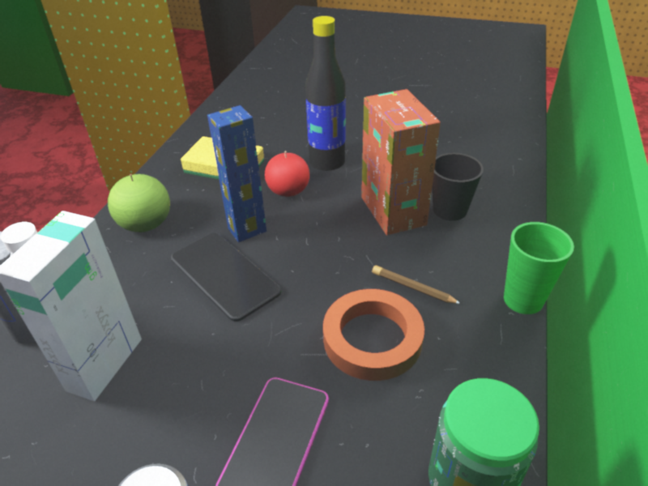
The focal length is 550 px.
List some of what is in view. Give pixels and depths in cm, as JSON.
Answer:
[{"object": "pencil", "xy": [414, 285], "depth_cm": 68.9}, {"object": "box", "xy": [398, 159], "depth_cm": 69.4}, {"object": "cup", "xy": [454, 192], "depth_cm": 75.2}]

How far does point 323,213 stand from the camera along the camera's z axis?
81.5 centimetres

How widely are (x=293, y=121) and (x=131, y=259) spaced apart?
418 mm

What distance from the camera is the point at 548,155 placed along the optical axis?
1.31m

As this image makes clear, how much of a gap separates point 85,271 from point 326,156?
0.45 m

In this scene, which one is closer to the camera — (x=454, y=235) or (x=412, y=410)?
(x=412, y=410)

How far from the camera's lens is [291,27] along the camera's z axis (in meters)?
1.37

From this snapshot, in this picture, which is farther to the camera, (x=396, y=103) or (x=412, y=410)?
(x=396, y=103)

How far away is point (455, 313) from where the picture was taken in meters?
0.67

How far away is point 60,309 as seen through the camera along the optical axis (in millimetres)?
507

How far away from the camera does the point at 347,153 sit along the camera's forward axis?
0.94 m

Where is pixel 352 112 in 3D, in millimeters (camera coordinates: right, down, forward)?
(54, -247, 1041)

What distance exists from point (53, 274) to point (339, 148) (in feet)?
1.66

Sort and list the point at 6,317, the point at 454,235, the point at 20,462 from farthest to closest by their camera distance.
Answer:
the point at 454,235 → the point at 6,317 → the point at 20,462

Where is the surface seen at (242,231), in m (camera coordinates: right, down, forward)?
(-0.113, -0.016, 0.762)

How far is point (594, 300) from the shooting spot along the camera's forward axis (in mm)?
679

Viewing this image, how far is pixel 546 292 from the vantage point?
63.2 cm

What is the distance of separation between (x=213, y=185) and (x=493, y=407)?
57.7cm
